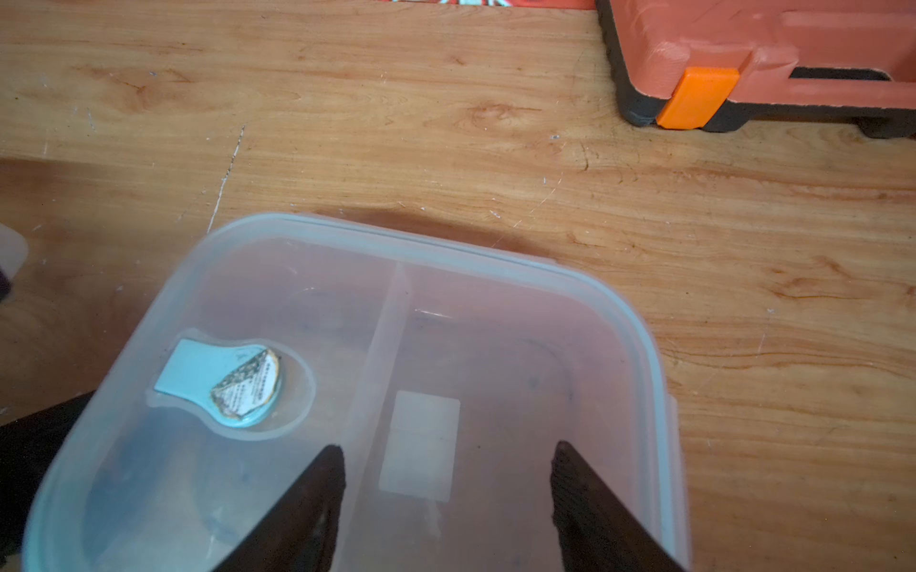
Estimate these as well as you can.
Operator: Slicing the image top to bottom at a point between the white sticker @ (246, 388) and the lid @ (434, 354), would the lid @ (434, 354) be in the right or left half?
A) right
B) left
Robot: A
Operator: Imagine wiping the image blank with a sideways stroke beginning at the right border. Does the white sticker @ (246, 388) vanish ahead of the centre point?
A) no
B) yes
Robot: A
